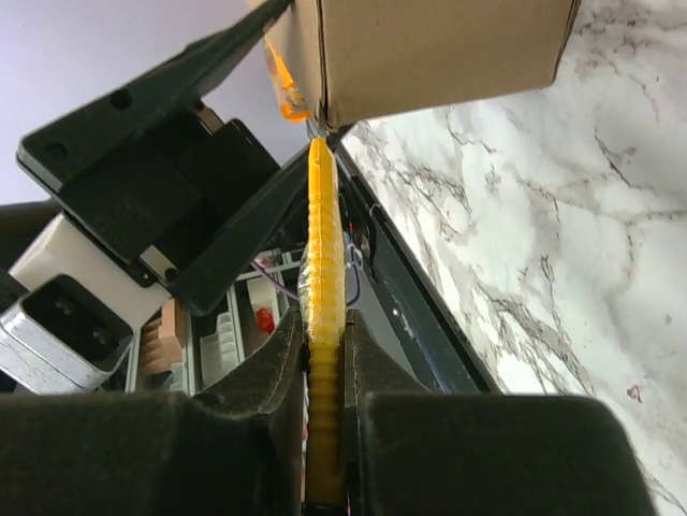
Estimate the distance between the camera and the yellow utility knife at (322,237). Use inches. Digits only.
5
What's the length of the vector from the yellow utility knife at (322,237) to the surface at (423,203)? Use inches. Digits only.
9
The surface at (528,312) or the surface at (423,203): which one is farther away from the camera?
surface at (423,203)
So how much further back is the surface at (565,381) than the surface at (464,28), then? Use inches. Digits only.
3
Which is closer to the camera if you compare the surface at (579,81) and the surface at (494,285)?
surface at (579,81)
